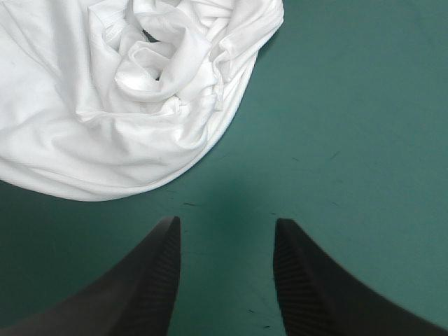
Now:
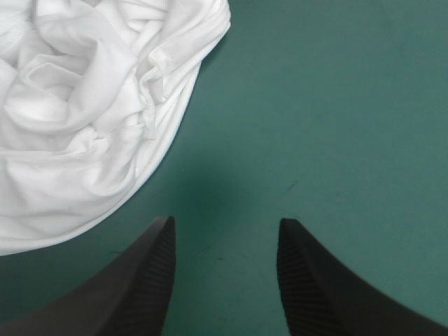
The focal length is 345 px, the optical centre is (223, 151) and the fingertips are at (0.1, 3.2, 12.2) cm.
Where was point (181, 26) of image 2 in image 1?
[245, 20]
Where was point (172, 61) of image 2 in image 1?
[237, 48]
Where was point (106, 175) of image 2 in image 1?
[188, 133]
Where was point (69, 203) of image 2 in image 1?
[160, 153]
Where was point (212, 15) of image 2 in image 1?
[270, 11]
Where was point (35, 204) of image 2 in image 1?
[134, 153]
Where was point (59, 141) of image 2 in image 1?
[151, 109]
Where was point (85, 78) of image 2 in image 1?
[175, 56]
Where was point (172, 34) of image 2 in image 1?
[238, 26]
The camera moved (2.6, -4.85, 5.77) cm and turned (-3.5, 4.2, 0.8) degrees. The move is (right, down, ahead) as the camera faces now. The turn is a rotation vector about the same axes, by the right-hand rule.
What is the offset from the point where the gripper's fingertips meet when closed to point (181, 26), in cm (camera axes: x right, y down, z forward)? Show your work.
In image 1: (245, 20)
Lens distortion: small
Corrected for the turn = (245, 20) rotated by (3.5, -4.2, -0.8) degrees = (218, -5)
Shift in x = 218 - 181 = 37 px
Pixels from centre = 218 - 223 = -5 px
Depth = (focal length · move right - pixels from centre · move ahead) / shift = (345 · 2.6 - (-5) · 5.77) / 37 = (897 - (-28.85)) / 37 = 925.85 / 37 = 25.0 cm
Right of the camera = (x - centre x) · depth / focal length = (181 - 223) · 25.0 / 345 = -3.0 cm
Down from the camera = (y - centre y) · depth / focal length = (26 - 151) · 25.0 / 345 = -9.1 cm
From the fingertips = (right, down, depth) - fingertips = (-3.0, -9.1, 25.0) - (0.1, 3.2, 12.2) = (-3.1, -12.3, 12.8) cm
Between the fingers? no
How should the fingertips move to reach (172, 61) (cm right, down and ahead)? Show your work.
In image 1: (237, 48)
Lens distortion: small
Corrected for the turn = (237, 48) rotated by (3.5, -4.2, -0.8) degrees = (210, 25)
Shift in x = 210 - 172 = 38 px
Pixels from centre = 210 - 223 = -13 px
Depth = (focal length · move right - pixels from centre · move ahead) / shift = (345 · 2.6 - (-13) · 5.77) / 38 = (897 - (-75.01)) / 38 = 972.01 / 38 = 25.6 cm
Right of the camera = (x - centre x) · depth / focal length = (172 - 223) · 25.6 / 345 = -3.8 cm
Down from the camera = (y - centre y) · depth / focal length = (61 - 151) · 25.6 / 345 = -6.7 cm
From the fingertips = (right, down, depth) - fingertips = (-3.8, -6.7, 25.6) - (0.1, 3.2, 12.2) = (-3.9, -9.9, 13.4) cm
Between the fingers? no
